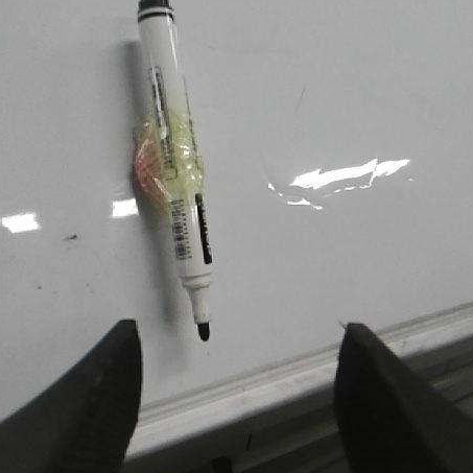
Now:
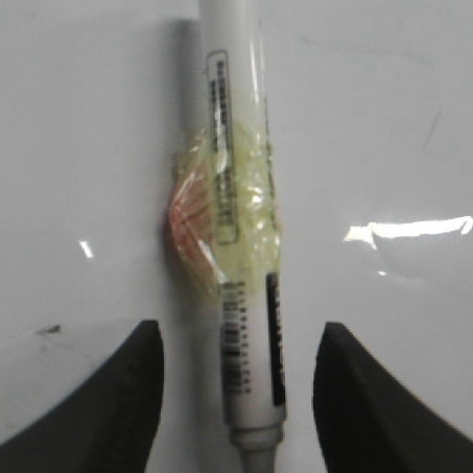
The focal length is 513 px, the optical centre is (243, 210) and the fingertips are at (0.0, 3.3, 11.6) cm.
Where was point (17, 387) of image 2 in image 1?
[56, 271]
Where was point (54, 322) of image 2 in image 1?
[73, 233]
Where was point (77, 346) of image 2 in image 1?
[88, 245]
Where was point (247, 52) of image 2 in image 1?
[173, 66]
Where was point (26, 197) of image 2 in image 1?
[45, 161]
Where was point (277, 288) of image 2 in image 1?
[202, 202]
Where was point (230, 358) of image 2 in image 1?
[178, 241]
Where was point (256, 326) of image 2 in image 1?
[191, 222]
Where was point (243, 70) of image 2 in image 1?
[171, 77]
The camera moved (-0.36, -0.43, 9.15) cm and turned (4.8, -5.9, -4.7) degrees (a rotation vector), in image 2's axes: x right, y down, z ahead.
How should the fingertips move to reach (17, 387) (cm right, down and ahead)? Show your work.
Match in image 1: (56, 271)
Lens distortion: small
Without the rotation = (56, 271) rotated by (-4.8, 5.9, 4.7) degrees = (106, 299)
Parallax in x = 106 - 17 = 89 px
Pixels from centre = 106 - 243 = -137 px
Depth = (focal length * move right - pixels from centre * move ahead) / parallax = (513 * (-0.36) - (-137) * 9.15) / 89 = (-184.68 - (-1253.55)) / 89 = 1068.87 / 89 = 12.0 cm
Right of the camera = (x - centre x) * depth / focal length = (17 - 243) * 12.0 / 513 = -5.3 cm
Down from the camera = (y - centre y) * depth / focal length = (387 - 210) * 12.0 / 513 = 4.1 cm
From the fingertips = (right, down, depth) - fingertips = (-5.3, 4.1, 12.0) - (0.0, 3.3, 11.6) = (-5.3, 0.8, 0.4) cm
Would the fingertips close on that exact spot? no
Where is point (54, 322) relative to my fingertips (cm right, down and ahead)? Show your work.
Match in image 1: (73, 233)
Lens distortion: small
Without the rotation = (73, 233) rotated by (-4.8, 5.9, 4.7) degrees = (126, 263)
Parallax in x = 126 - 54 = 72 px
Pixels from centre = 126 - 243 = -117 px
Depth = (focal length * move right - pixels from centre * move ahead) / parallax = (513 * (-0.36) - (-117) * 9.15) / 72 = (-184.68 - (-1070.55)) / 72 = 885.87 / 72 = 12.3 cm
Right of the camera = (x - centre x) * depth / focal length = (54 - 243) * 12.3 / 513 = -4.5 cm
Down from the camera = (y - centre y) * depth / focal length = (322 - 210) * 12.3 / 513 = 2.7 cm
From the fingertips = (right, down, depth) - fingertips = (-4.5, 2.7, 12.3) - (0.0, 3.3, 11.6) = (-4.5, -0.6, 0.7) cm
Would the fingertips close on that exact spot? maybe
